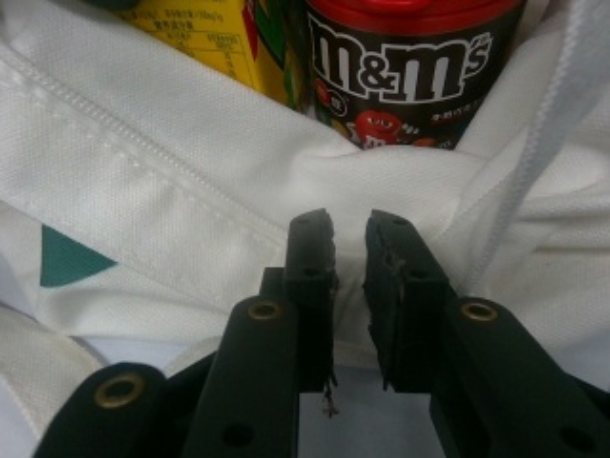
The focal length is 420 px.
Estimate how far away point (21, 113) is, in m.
0.099
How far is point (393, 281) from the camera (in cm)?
7.4
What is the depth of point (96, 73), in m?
0.102
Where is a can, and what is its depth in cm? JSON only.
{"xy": [406, 54], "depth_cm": 10.6}
